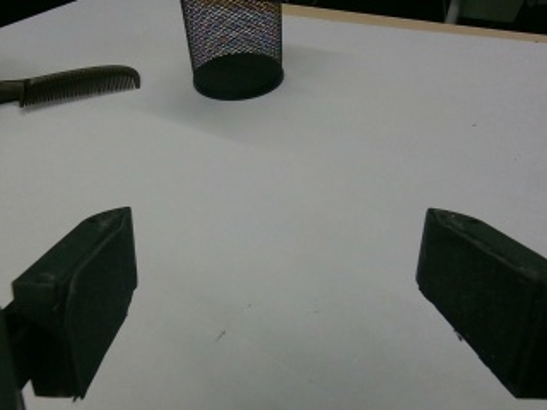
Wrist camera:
**Tell me the distance from the viewpoint to the cup at (231, 41). Report lengths in inches.**
11.0 inches.

**Tell me the distance from the viewpoint to the comb at (79, 82). Report lengths in inches.**
13.1 inches.

**Tell me the distance from the viewpoint to the spot at (289, 93). Report lengths in inches.**
12.5 inches.

**Tell me the distance from the viewpoint to the spot at (361, 135). Report lengths in inches.**
10.6 inches.

**Tell me the distance from the viewpoint to the spot at (368, 193). Report lengths in inches.**
8.9 inches.

**Tell me the distance from the viewpoint to the spot at (175, 166). Report lengths in inches.**
9.9 inches.

